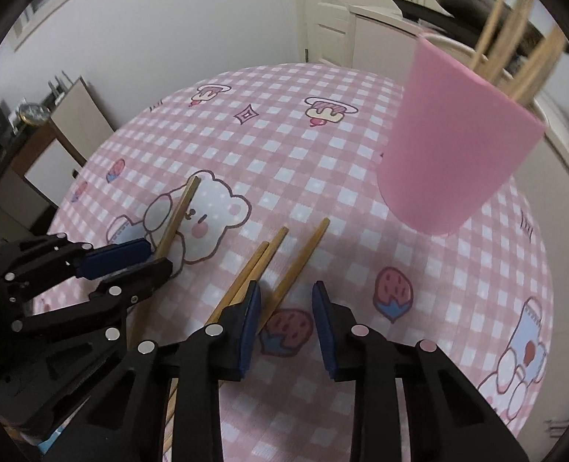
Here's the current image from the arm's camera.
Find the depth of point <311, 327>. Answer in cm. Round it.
Depth: 12cm.
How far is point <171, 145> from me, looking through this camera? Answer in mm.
Somewhere near 193mm.
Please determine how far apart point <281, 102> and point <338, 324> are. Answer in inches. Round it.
Estimated: 8in.
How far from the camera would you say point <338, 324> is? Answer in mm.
85mm, roughly.
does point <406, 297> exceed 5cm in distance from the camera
Yes
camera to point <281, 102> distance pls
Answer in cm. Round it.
That's 21cm.
